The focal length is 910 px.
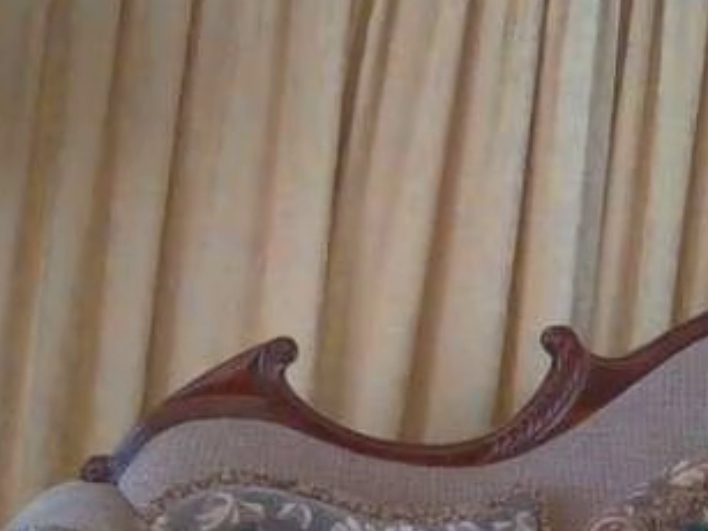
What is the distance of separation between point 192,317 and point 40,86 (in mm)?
649

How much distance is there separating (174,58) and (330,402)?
0.925 meters

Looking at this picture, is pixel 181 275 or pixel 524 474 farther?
pixel 181 275

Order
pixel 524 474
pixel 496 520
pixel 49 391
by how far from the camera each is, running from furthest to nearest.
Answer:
1. pixel 49 391
2. pixel 524 474
3. pixel 496 520

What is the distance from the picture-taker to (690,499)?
61.10 inches

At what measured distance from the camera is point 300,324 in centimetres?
227.1

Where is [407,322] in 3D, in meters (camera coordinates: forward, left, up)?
(2.313, -0.137, -0.146)

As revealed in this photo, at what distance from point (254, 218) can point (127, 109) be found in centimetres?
39.4

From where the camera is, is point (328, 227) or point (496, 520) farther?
point (328, 227)

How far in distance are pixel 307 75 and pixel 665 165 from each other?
3.157ft

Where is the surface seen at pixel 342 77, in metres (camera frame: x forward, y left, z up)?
(2.302, 0.024, 0.462)

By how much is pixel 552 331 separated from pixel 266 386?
0.584 metres

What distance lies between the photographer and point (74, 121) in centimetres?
225.5

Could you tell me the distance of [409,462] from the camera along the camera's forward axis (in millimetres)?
1764

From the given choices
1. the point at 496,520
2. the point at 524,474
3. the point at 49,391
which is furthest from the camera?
the point at 49,391

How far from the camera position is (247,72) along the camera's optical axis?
2.297 m

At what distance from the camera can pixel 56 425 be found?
2.262 m

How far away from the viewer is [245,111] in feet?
7.534

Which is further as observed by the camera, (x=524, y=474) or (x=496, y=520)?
(x=524, y=474)

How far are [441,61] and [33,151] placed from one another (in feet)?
3.332

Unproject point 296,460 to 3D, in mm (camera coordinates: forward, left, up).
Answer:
(1687, 106, -364)

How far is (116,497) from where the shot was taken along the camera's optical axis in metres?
1.613

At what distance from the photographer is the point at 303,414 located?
175.7 cm
